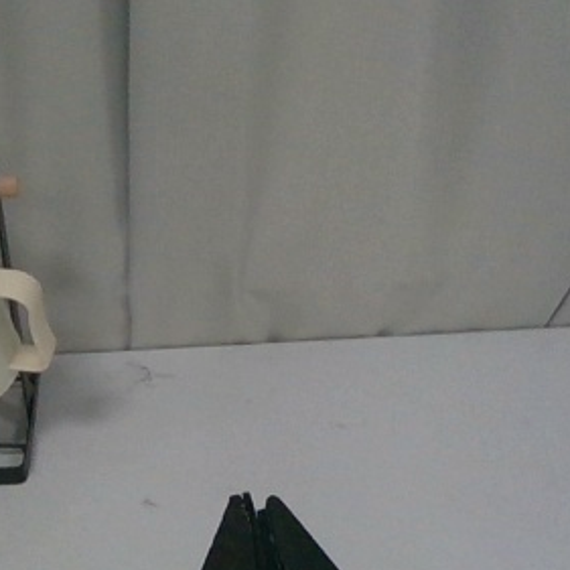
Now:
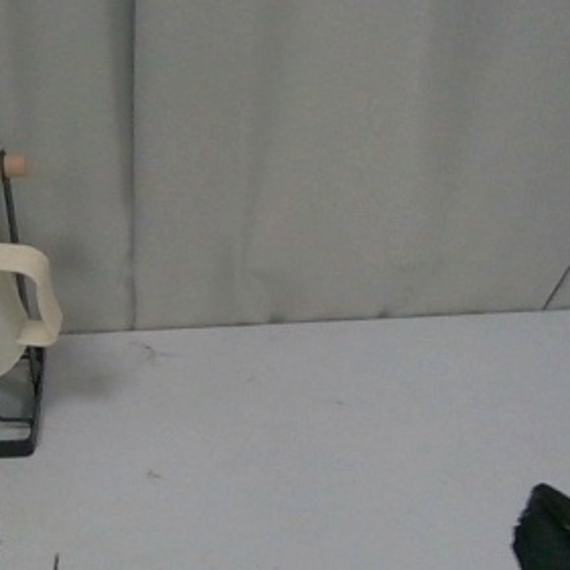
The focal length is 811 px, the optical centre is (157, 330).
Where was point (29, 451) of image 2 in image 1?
[21, 478]
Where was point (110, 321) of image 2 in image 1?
[105, 341]
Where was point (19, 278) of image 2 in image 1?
[10, 304]
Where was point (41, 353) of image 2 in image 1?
[34, 377]
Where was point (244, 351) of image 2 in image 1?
[242, 372]
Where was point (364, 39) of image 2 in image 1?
[363, 55]
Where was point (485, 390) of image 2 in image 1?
[489, 412]
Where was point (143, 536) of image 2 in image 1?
[139, 569]
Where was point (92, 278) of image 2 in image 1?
[86, 298]
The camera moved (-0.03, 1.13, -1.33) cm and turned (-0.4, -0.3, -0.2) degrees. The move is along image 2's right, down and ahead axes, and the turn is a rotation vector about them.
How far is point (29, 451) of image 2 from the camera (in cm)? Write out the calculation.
Same point in image 1: (21, 478)
Lens distortion: small
Corrected for the turn = (21, 478) rotated by (0.4, 0.3, 0.2) degrees = (25, 472)
Shift in y = 472 - 451 = 21 px
Pixels from centre = 472 - 330 = 142 px
Depth = (focal length * move down - pixels from centre * move ahead) / shift = (811 * 1.13 - 142 * (-1.33)) / 21 = (916.43 - (-188.86)) / 21 = 1105.29 / 21 = 52.6 cm
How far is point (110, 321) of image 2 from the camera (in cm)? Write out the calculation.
Same point in image 1: (105, 341)
Lens distortion: small
Corrected for the turn = (105, 341) rotated by (0.4, 0.3, 0.2) degrees = (109, 335)
Shift in y = 335 - 321 = 14 px
Pixels from centre = 335 - 330 = 5 px
Depth = (focal length * move down - pixels from centre * move ahead) / shift = (811 * 1.13 - 5 * (-1.33)) / 14 = (916.43 - (-6.65)) / 14 = 923.08 / 14 = 65.9 cm
